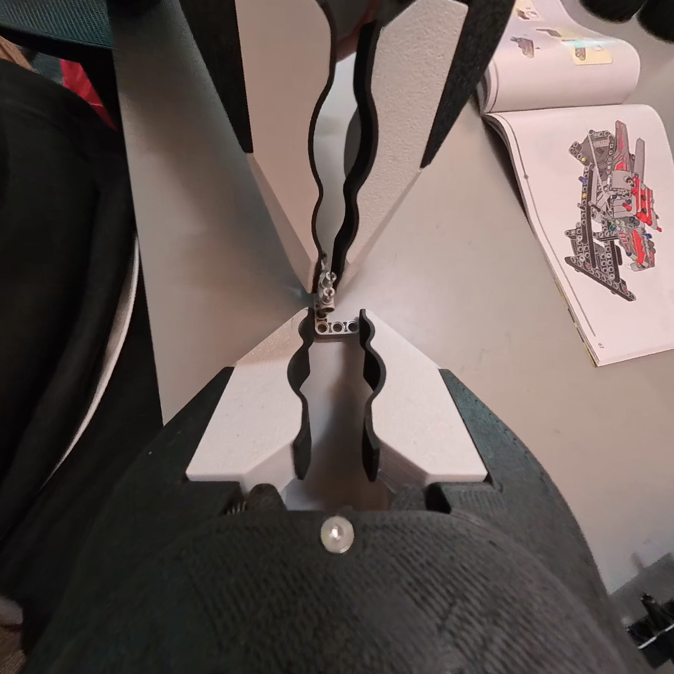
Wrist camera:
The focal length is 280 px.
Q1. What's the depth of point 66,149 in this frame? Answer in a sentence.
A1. From the lens, point 66,149 is about 6.9 inches away.

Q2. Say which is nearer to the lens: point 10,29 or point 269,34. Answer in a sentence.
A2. When point 10,29 and point 269,34 are compared by distance to the camera, the closer is point 269,34.

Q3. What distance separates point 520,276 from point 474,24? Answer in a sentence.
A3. Point 520,276 and point 474,24 are 5.2 inches apart.

